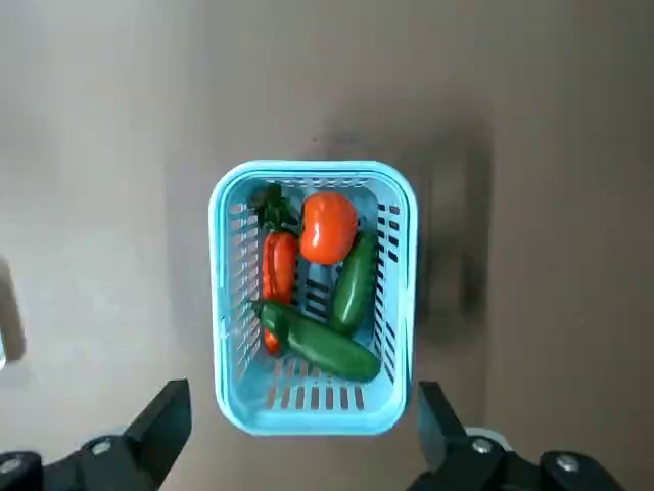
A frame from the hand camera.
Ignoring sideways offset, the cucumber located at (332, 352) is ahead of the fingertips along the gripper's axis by 306 millimeters.
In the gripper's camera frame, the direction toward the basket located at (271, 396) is down.
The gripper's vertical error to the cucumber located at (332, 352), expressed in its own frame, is 107 millimeters down.
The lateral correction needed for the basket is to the left.
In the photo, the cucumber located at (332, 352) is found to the right of the gripper.
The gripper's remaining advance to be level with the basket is 279 millimeters.
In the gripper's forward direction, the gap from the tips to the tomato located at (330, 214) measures 307 millimeters.
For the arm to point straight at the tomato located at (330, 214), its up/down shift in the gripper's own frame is 57 millimeters up.
